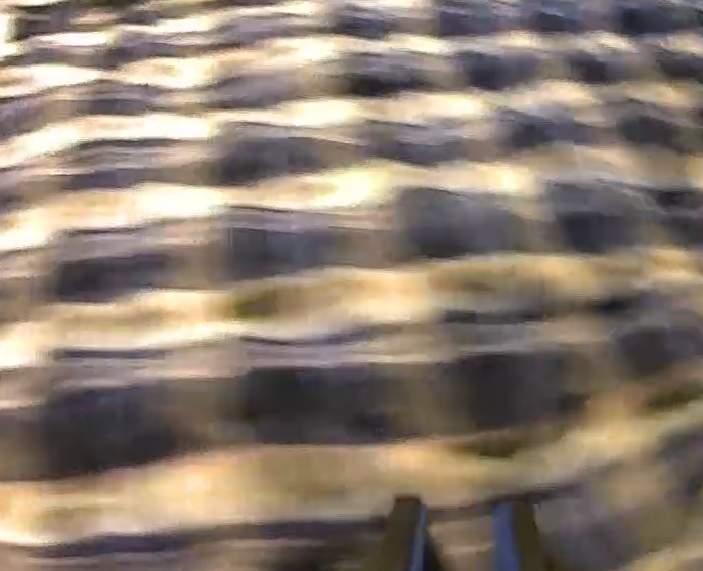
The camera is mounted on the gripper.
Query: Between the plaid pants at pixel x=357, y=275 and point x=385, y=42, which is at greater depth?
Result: point x=385, y=42
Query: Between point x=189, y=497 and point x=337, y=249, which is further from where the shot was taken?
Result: point x=337, y=249
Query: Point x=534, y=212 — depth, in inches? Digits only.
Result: 7.2
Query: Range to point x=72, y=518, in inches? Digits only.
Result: 4.7
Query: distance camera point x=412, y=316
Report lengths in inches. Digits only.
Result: 6.1
